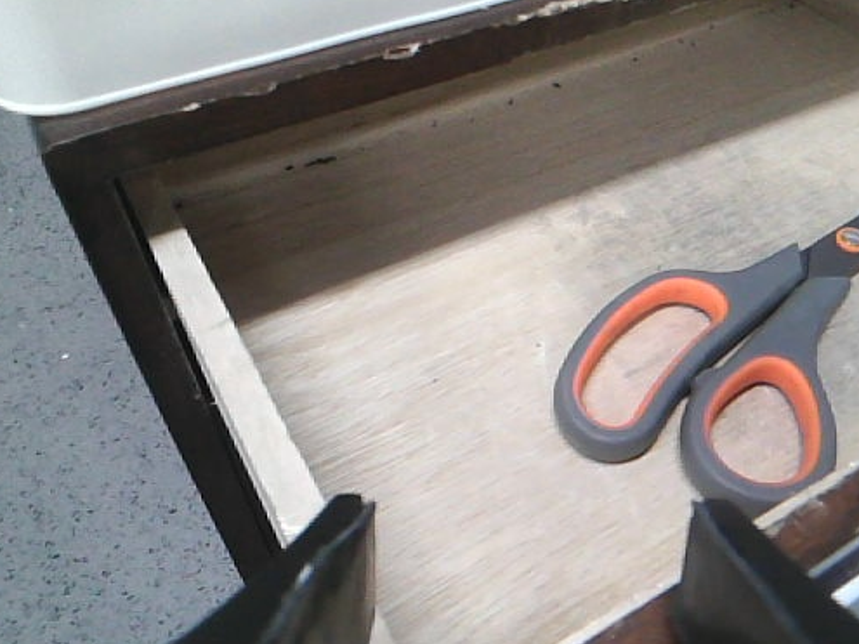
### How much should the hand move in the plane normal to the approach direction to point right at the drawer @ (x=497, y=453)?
It's 8 mm left and 48 mm down.

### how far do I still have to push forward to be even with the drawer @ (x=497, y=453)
Close to 112 mm.

